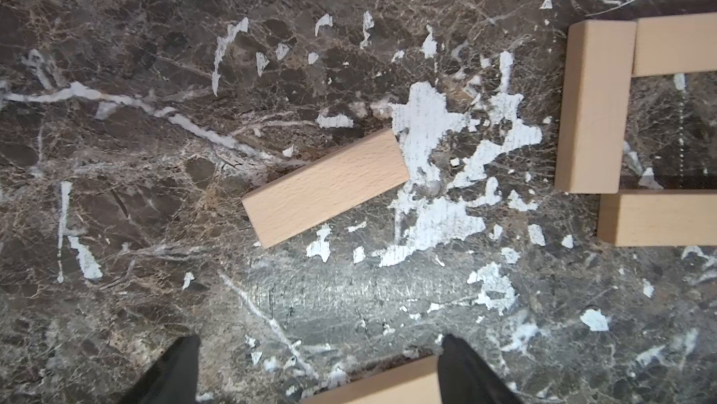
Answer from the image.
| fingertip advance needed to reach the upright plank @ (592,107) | 12 cm |
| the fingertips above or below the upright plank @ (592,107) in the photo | below |
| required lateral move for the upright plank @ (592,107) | right |
